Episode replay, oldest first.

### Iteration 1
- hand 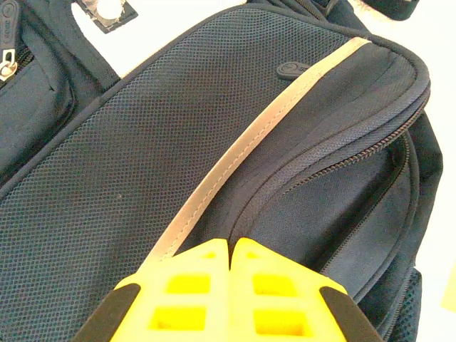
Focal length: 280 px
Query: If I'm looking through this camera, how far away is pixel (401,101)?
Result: About 0.105 m.

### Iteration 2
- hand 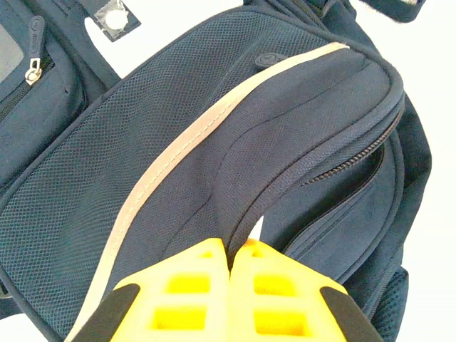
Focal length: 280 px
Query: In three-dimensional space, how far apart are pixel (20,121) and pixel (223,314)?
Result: About 0.191 m.
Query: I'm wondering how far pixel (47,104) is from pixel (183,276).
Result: About 0.163 m.
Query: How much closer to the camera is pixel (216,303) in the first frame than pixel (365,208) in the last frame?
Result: 0.128 m.
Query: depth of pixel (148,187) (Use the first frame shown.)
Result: About 0.147 m.
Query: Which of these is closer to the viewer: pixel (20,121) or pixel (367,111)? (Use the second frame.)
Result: Pixel (367,111).
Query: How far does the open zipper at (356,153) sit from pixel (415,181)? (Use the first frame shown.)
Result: About 0.089 m.
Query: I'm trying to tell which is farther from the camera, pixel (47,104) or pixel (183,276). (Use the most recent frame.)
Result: Pixel (47,104).
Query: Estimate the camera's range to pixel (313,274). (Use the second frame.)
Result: About 0.070 m.
